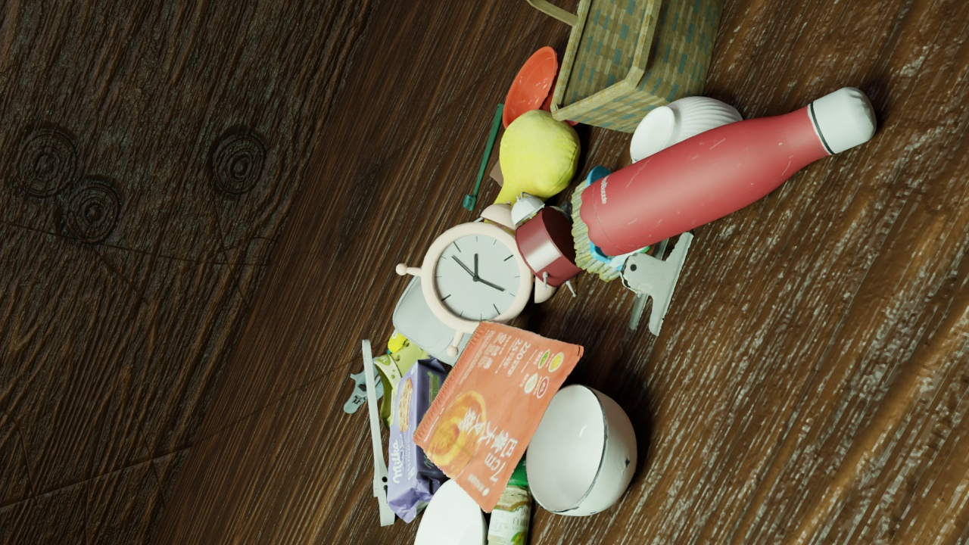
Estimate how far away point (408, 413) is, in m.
0.910
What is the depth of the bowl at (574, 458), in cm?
62.1
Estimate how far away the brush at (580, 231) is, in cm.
73.0
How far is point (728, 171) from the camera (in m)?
0.539
